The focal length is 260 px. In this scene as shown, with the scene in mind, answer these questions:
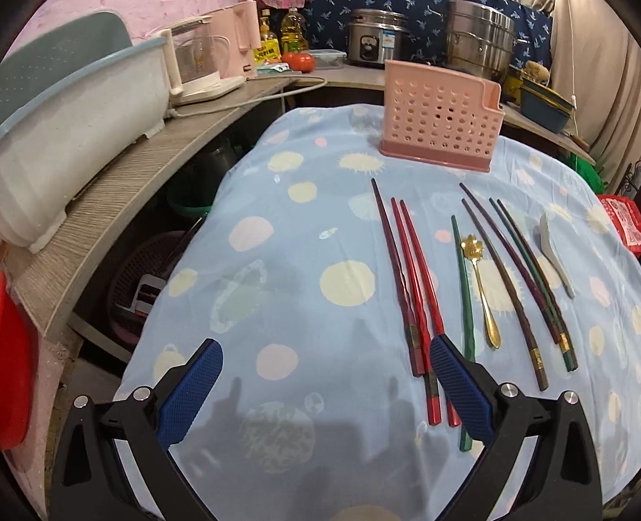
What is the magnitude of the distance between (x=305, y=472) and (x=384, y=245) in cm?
20.3

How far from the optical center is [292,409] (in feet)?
0.487

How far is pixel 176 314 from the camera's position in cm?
19.5

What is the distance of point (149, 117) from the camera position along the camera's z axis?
30.9 centimetres

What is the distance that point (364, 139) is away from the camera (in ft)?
1.282

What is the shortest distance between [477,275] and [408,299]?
8.1 cm

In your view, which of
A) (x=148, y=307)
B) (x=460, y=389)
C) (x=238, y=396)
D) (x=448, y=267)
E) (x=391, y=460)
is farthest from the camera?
(x=148, y=307)

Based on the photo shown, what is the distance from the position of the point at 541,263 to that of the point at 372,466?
27.6 centimetres

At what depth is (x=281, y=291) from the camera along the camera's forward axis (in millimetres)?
211

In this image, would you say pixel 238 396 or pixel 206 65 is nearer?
pixel 238 396

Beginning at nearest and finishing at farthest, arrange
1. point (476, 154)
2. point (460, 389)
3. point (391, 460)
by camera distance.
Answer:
1. point (460, 389)
2. point (391, 460)
3. point (476, 154)

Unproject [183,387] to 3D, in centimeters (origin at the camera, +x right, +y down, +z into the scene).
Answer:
(-4.8, 4.4, 7.2)

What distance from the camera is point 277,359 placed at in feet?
0.565

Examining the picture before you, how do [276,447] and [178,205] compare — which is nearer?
[276,447]

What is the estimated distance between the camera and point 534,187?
1.016 feet

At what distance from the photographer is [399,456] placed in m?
0.123

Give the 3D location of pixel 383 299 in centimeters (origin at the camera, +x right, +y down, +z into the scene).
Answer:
(5.2, 3.2, 20.4)

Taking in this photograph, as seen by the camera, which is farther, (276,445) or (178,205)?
(178,205)

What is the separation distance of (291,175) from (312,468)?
316 mm

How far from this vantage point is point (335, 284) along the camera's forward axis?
0.705 ft

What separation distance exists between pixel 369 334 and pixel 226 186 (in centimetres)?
27.7

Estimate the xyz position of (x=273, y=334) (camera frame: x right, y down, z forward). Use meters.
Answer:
(-0.036, 0.056, 0.185)

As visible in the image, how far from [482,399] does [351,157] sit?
13.62 inches
